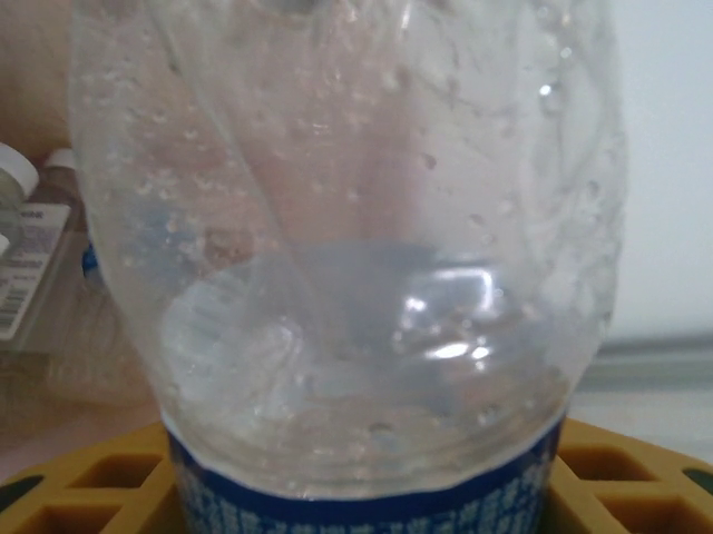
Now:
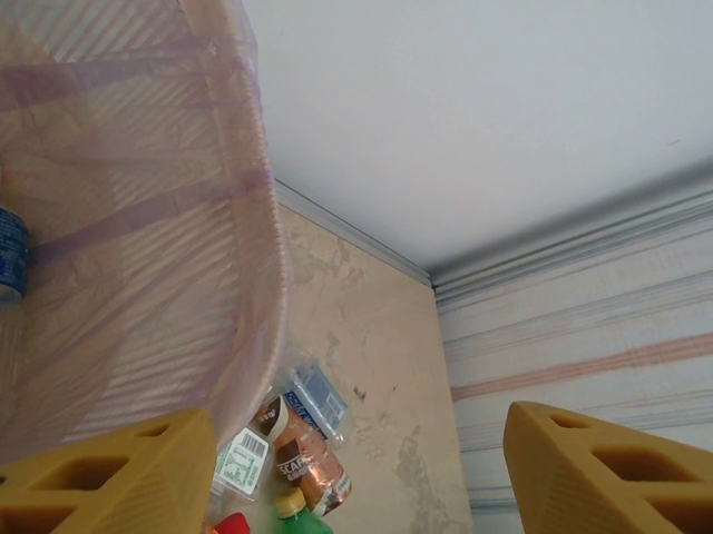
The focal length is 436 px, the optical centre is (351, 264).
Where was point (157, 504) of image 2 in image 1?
on the gripper
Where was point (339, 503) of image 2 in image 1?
out of view
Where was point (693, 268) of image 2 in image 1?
out of view
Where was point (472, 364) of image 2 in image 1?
hidden
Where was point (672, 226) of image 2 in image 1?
out of view
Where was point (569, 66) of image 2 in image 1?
out of view
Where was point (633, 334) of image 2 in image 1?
out of view
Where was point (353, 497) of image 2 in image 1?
out of view
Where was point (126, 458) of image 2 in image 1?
on the gripper
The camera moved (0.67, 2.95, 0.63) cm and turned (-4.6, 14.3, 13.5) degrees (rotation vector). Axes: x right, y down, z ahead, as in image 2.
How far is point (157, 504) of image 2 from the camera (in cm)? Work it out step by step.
Match in image 1: it moves with the camera, so can't triangulate
Depth by eye ≈ 6.9 cm
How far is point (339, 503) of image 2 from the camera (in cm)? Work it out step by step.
Match in image 1: out of view, so can't triangulate
Depth by eye ≈ 47.1 cm
